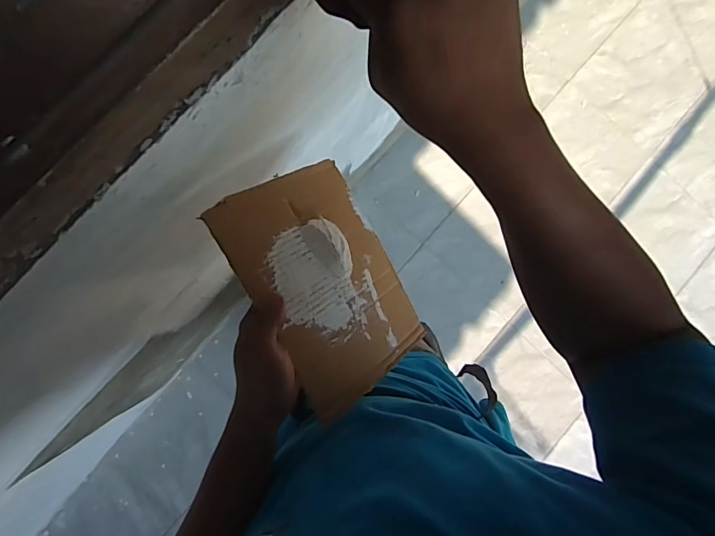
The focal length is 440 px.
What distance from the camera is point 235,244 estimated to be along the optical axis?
1.351 ft

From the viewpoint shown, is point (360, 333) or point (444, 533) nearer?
point (444, 533)

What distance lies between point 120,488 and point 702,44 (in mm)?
2379

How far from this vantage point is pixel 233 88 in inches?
12.64

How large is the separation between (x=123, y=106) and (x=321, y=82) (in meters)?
0.236

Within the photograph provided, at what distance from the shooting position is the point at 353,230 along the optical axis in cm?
50.9

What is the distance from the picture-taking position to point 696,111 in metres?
1.502

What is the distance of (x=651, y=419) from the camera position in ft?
0.887

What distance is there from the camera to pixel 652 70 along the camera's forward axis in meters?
1.512

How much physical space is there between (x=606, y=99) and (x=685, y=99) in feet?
0.919

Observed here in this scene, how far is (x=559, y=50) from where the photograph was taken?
1494mm

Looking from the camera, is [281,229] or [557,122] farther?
[557,122]

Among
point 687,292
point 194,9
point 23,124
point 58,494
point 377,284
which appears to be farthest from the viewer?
point 687,292

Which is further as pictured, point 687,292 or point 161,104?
point 687,292

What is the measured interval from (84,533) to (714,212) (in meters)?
2.302

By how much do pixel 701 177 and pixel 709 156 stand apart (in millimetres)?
73

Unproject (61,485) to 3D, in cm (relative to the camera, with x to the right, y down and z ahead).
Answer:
(-86.2, 63.4, 128.1)

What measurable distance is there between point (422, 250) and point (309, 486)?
1171 mm

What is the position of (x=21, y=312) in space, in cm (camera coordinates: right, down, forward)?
(-23.5, 3.1, 30.7)

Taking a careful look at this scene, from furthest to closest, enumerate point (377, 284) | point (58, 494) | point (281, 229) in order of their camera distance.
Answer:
point (58, 494) > point (377, 284) > point (281, 229)

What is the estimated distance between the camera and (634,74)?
1.530 m

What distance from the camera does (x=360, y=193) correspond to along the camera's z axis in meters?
1.425

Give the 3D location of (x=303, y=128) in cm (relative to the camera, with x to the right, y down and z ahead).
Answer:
(-6.6, -17.3, 54.5)
